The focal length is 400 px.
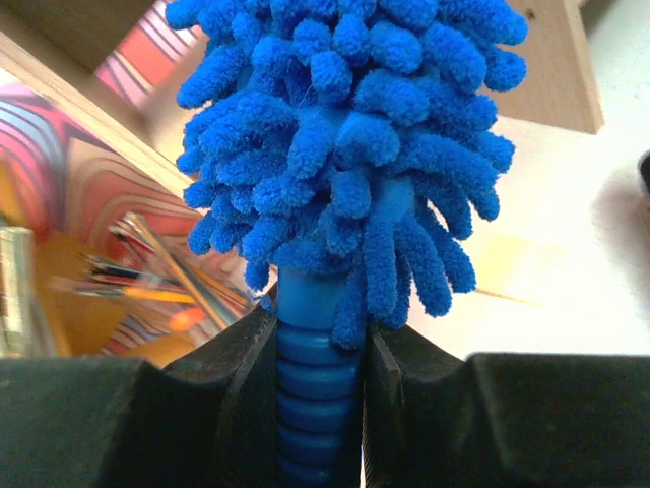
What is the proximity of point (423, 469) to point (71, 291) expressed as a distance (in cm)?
40.5

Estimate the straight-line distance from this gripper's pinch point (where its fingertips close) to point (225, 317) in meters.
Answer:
0.33

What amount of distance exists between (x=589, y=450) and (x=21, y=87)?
57.8cm

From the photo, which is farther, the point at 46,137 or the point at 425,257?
the point at 46,137

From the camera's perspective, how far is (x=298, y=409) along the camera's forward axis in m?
0.10

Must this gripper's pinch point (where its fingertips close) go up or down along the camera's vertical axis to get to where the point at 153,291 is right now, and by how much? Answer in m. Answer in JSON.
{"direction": "down", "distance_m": 0.032}

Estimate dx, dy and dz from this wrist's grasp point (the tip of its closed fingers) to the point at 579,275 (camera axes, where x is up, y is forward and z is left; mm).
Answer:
(-5, 134, -184)

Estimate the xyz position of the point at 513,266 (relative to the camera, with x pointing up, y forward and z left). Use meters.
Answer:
(-0.018, 0.312, -0.148)

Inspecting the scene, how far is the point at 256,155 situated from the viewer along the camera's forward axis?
0.09 m

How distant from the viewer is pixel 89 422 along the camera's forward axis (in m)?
0.03

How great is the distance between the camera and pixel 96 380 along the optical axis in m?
0.03

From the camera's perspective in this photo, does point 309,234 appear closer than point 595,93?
Yes

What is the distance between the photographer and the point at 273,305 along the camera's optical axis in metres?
0.12

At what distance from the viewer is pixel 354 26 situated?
0.08m

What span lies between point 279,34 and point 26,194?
0.51m

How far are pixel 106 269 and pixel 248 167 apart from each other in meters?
0.38

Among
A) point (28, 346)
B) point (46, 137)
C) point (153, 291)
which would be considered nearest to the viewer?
point (28, 346)

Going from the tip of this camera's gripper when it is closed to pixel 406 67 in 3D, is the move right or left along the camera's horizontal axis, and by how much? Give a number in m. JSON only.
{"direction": "right", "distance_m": 0.019}

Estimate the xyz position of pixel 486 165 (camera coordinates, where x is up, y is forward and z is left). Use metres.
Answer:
(0.018, 0.091, -0.037)

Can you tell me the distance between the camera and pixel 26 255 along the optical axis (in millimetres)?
260

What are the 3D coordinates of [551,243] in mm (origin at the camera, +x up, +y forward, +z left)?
(0, 308, -176)

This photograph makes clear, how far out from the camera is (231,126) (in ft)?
0.29

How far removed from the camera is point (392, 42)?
0.265 ft

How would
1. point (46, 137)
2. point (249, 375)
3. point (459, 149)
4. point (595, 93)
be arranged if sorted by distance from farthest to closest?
point (46, 137), point (595, 93), point (459, 149), point (249, 375)

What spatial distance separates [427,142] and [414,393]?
2.23 inches

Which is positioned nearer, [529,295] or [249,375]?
[249,375]

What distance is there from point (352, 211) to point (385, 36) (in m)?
0.04
